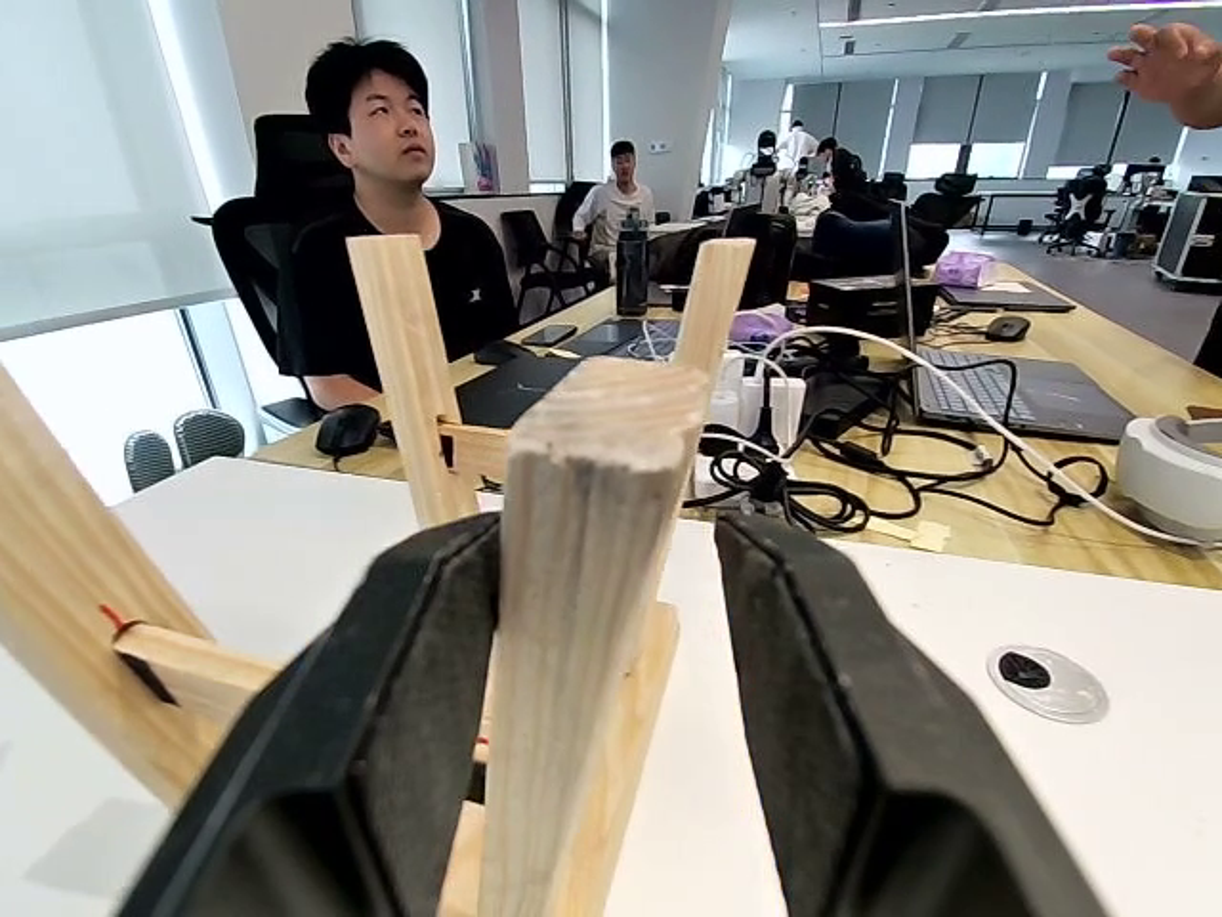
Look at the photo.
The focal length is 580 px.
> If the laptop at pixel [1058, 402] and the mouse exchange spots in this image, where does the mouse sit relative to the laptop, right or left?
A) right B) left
A) right
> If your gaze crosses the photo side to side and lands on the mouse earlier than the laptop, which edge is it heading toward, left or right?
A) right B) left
A) right
